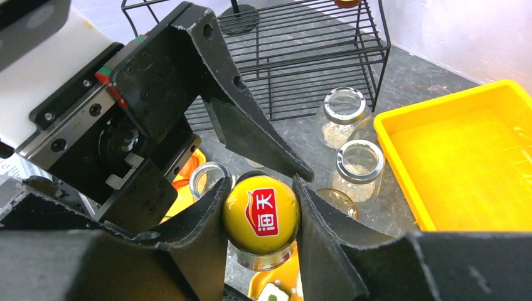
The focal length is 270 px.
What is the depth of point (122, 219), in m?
0.14
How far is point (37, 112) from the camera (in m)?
0.11
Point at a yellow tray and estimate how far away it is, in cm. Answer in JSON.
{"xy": [455, 138], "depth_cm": 49.3}
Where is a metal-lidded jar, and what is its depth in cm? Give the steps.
Position in the image: (357, 175)
Edge pixels: (336, 166), (382, 176)
Apparent size = √((382 − 336)² + (176 − 166)²) = 47 px
Physical size ≈ 6.8 cm
Distance from the camera = focal length × physical size / apparent size = 270 × 6.8 / 47 = 39.1 cm
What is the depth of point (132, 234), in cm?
15.3
